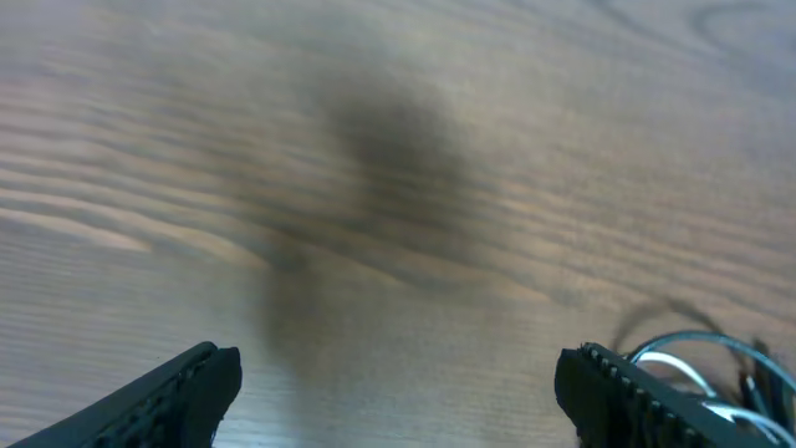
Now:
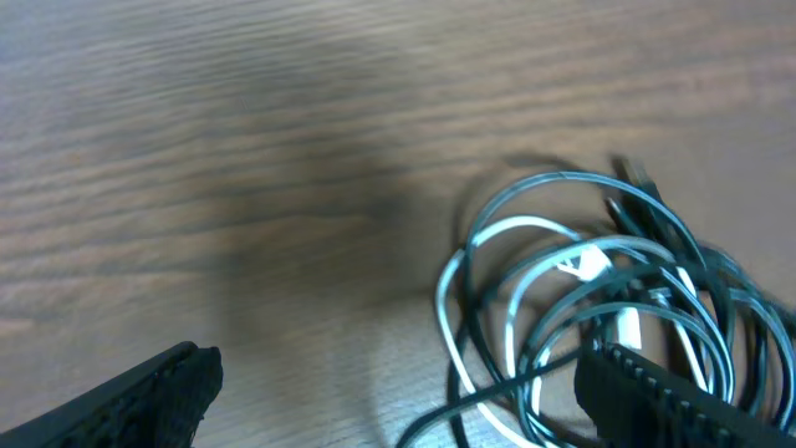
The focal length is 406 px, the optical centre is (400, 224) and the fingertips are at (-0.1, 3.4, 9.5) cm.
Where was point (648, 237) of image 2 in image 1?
[776, 423]
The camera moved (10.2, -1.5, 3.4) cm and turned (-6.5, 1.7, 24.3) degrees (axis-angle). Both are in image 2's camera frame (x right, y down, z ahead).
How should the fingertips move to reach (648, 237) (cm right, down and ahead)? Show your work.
Same point in image 1: (776, 423)
Lens distortion: small
Corrected for the turn = (776, 423) rotated by (6.5, -1.7, -24.3) degrees = (782, 208)
Parallax in x = 782 - 648 = 134 px
Pixels from centre = 782 - 400 = 382 px
Depth = (focal length * move right - pixels from centre * move ahead) / parallax = (406 * 10.2 - 382 * 3.4) / 134 = (4141.2 - 1298.8) / 134 = 2842.4 / 134 = 21.2 cm
Right of the camera ≈ 13.1 cm
Down from the camera ≈ 0.7 cm
From the fingertips = (right, down, depth) - fingertips = (13.1, 0.7, 21.2) - (-0.1, 3.4, 9.5) = (13.2, -2.7, 11.7) cm
If I closed now, would that point be between the fingertips? no
